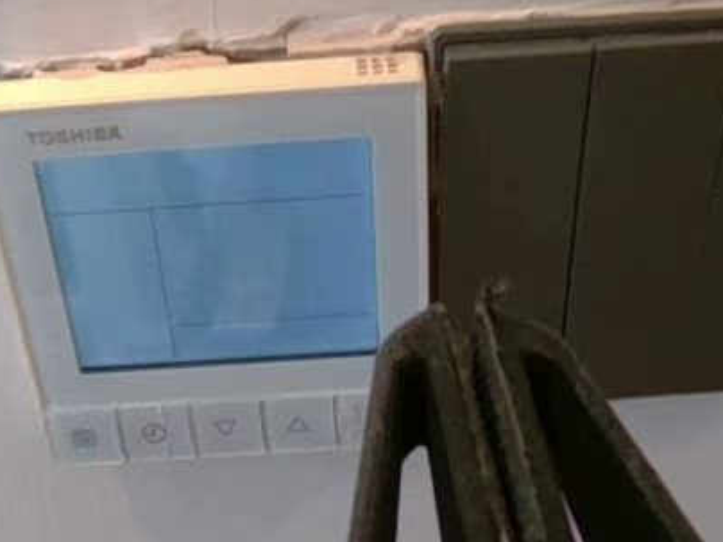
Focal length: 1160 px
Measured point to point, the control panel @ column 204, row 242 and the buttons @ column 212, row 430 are 5 cm apart.
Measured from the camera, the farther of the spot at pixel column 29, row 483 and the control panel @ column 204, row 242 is the spot at pixel column 29, row 483.
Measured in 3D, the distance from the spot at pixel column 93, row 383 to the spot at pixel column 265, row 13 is 8 cm.
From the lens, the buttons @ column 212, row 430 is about 25 cm away.
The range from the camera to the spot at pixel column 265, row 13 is 23 cm.
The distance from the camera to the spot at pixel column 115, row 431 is 25 cm.
